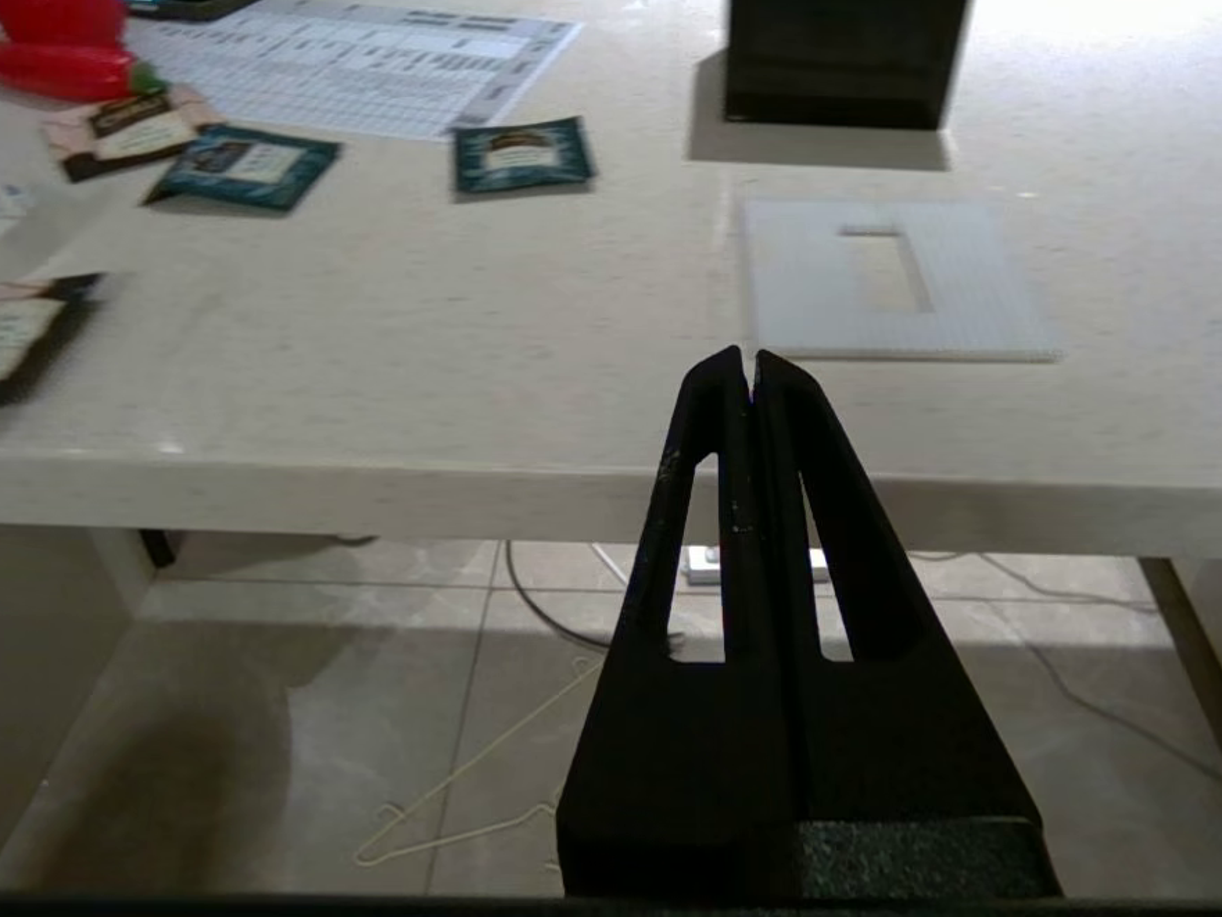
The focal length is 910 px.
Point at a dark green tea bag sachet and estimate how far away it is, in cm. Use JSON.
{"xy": [506, 156], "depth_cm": 49.1}
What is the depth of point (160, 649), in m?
1.269
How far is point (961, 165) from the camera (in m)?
0.507
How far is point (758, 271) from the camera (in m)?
0.421
